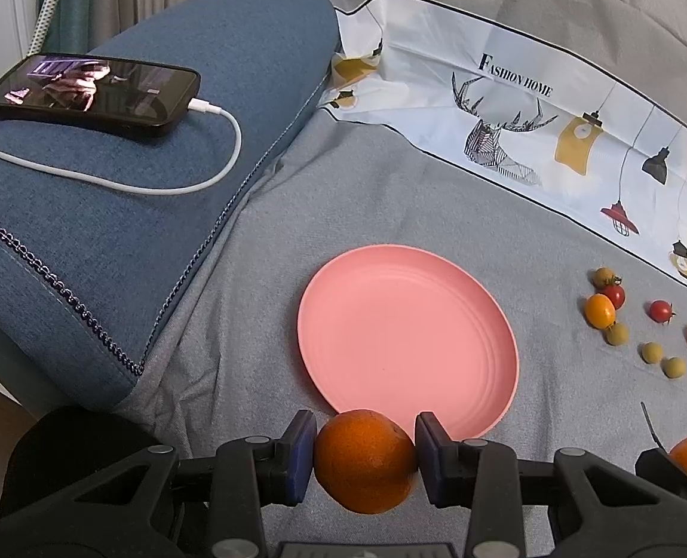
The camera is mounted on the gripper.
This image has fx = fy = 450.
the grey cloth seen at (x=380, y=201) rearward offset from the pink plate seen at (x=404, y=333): 10.3cm
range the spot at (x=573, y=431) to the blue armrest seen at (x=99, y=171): 43.2cm
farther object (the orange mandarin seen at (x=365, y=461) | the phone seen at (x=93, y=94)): the phone
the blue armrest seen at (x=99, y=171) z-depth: 23.4cm
